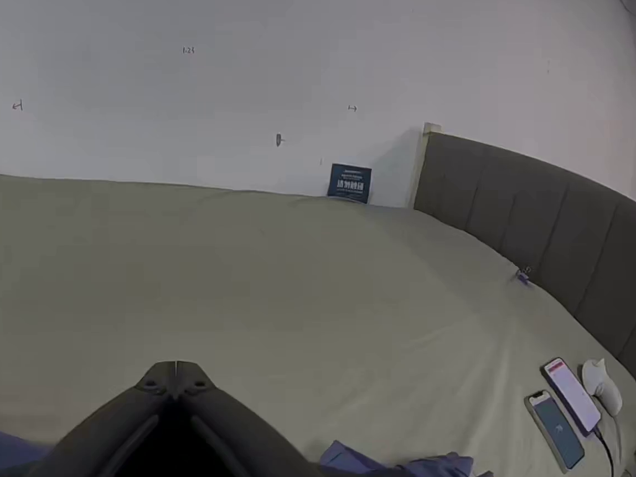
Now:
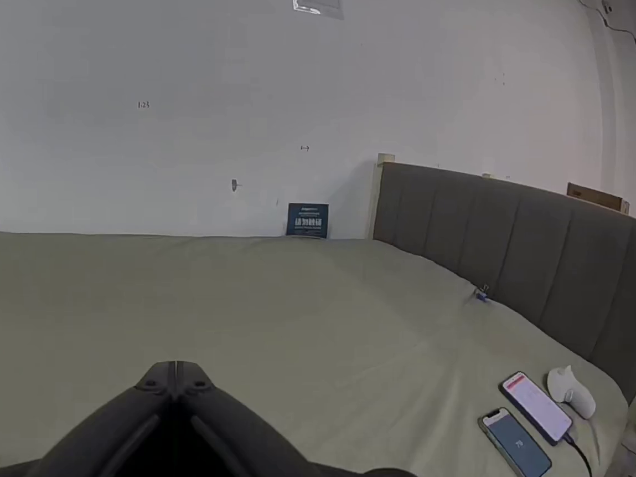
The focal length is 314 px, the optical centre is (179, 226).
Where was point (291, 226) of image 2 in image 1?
[333, 188]
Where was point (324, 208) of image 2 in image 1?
[367, 172]
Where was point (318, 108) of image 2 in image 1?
[366, 70]
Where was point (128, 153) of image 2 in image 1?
[169, 100]
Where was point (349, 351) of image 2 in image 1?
[404, 316]
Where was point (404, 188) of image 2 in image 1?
[450, 160]
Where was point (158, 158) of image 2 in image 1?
[200, 107]
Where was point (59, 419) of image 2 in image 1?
[104, 374]
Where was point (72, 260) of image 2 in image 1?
[108, 206]
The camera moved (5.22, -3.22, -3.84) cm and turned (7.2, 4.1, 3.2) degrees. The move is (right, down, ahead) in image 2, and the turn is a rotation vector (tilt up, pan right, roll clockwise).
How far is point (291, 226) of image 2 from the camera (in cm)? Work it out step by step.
Match in image 1: (333, 188)
Lens distortion: too large to triangulate
Estimated depth ≈ 116.7 cm
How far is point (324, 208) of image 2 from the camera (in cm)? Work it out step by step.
Match in image 1: (367, 172)
Lens distortion: too large to triangulate
Estimated depth ≈ 115.6 cm
